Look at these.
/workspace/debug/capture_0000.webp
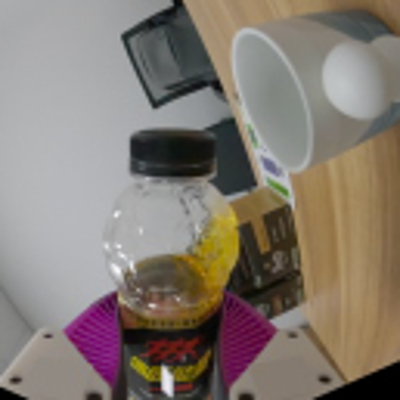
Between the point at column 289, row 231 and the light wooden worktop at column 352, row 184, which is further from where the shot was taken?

The point at column 289, row 231

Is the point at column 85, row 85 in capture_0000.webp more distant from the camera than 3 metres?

No

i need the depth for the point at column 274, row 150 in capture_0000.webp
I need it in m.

Approx. 0.17 metres

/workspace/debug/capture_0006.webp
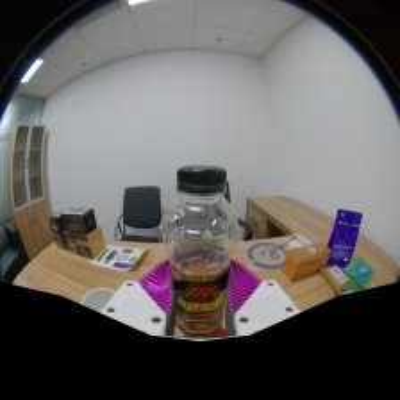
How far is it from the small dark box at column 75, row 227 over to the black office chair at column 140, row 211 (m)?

Approx. 1.00 metres

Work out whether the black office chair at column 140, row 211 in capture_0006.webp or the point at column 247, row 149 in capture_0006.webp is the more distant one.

The point at column 247, row 149 in capture_0006.webp

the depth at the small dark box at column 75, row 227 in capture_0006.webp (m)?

Approx. 0.40 metres

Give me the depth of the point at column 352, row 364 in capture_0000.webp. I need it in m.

Approx. 0.34 metres

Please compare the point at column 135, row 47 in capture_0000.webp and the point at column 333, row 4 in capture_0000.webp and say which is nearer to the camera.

The point at column 333, row 4 in capture_0000.webp

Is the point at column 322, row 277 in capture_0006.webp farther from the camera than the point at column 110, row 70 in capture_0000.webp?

No

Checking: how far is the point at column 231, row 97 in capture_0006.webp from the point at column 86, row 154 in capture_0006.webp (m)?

Approx. 1.85 metres

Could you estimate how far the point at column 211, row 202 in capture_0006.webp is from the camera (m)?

Approx. 0.10 metres

